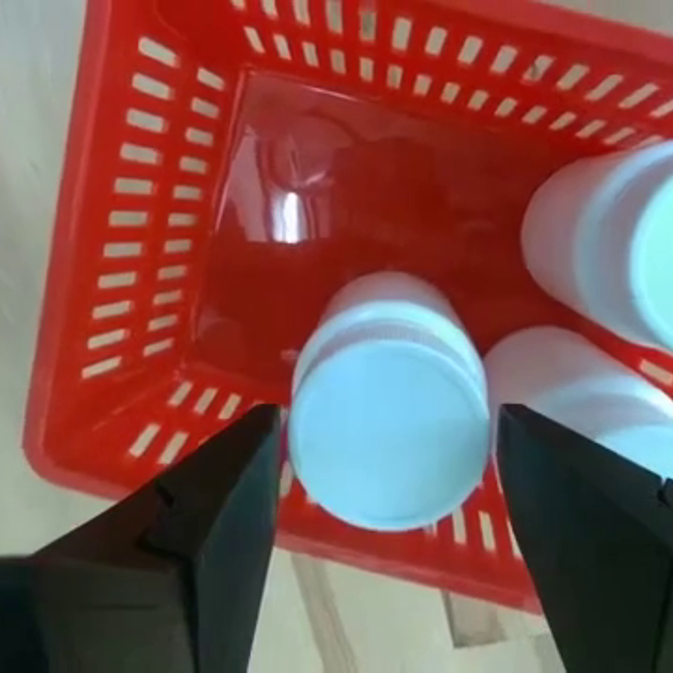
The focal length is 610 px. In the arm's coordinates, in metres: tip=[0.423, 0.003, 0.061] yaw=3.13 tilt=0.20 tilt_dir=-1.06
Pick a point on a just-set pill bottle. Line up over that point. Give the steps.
Just-set pill bottle: pixel (387, 412)
Going straight down, the gripper lands at: (404, 436)
Offset right in the image ≈ -0.003 m
Offset up in the image ≈ 0.006 m
Image right, in the arm's axes = (cos(yaw), sin(yaw)) = (cos(3.13), sin(3.13)) = (-1.000, 0.012)
Image up, in the arm's axes = (-sin(yaw), cos(yaw)) = (-0.012, -1.000)
Move = offset right × image right + offset up × image up = -0.003 × (-1.000, 0.012) + 0.006 × (-0.012, -1.000) = (0.003, -0.006) m
Target = tip + move = (0.423, 0.003) + (0.003, -0.006) = (0.426, -0.003) m
Length of the move = √(0.003² + (-0.006)²) = 0.007 m
Lined up already (within 0.02 m)? 0.007 < 0.02, so yes
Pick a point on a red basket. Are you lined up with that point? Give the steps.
Red basket: pixel (367, 129)
Going straight down, the gripper lands at: (404, 436)
Offset right in the image ≈ -0.012 m
Offset up in the image ≈ 0.062 m
Image right, in the arm's axes = (cos(yaw), sin(yaw)) = (cos(3.13), sin(3.13)) = (-1.000, 0.012)
Image up, in the arm's axes = (-sin(yaw), cos(yaw)) = (-0.012, -1.000)
Move = offset right × image right + offset up × image up = -0.012 × (-1.000, 0.012) + 0.062 × (-0.012, -1.000) = (0.011, -0.062) m
Target = tip + move = (0.423, 0.003) + (0.011, -0.062) = (0.434, -0.059) m
Length of the move = √(0.011² + (-0.062)²) = 0.063 m
Lined up (within 0.02 m)? 0.063 ≥ 0.02, so no
